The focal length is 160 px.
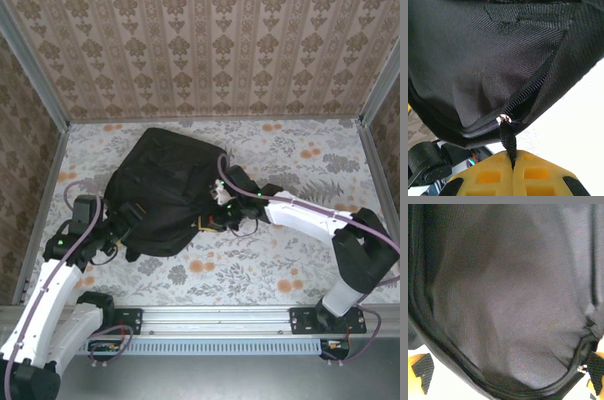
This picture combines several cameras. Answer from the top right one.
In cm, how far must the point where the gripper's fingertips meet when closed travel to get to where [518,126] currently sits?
2.5

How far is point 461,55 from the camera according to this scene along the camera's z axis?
166 mm

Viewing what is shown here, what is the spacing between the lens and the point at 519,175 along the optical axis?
0.065 m

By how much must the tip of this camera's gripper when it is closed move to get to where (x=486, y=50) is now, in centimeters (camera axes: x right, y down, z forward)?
(-2.2, -7.8, 5.0)

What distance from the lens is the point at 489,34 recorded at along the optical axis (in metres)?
0.133

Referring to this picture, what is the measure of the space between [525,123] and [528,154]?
3.0cm

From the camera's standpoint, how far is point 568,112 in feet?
0.606

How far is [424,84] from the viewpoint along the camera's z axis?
0.218m

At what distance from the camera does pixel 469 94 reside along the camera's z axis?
17.2 centimetres

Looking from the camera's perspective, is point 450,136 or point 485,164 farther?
point 450,136

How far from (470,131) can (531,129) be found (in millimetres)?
105

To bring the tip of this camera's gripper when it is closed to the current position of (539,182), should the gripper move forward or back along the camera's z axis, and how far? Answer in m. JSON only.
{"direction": "back", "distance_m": 0.034}

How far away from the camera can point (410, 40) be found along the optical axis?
216mm

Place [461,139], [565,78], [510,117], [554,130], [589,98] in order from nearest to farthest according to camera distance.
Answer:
[565,78] → [510,117] → [589,98] → [461,139] → [554,130]

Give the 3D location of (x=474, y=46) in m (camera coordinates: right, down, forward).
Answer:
(-0.030, -0.049, 0.151)

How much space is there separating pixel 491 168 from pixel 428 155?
0.325 metres

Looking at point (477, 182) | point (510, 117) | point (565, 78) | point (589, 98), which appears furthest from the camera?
point (589, 98)

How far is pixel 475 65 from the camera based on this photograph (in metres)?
0.159

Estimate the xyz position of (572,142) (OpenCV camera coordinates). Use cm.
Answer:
(8.1, 5.5, 19.3)

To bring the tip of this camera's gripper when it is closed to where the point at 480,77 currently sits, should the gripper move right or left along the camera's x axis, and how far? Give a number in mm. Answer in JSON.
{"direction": "left", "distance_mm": 29}

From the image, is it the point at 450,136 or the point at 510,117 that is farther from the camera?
the point at 450,136

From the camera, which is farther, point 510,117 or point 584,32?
point 510,117

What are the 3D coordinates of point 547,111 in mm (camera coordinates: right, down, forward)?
(54, 17, 207)

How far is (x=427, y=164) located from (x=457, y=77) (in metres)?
0.238

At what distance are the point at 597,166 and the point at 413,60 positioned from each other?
0.890 feet

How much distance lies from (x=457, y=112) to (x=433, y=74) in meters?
0.063
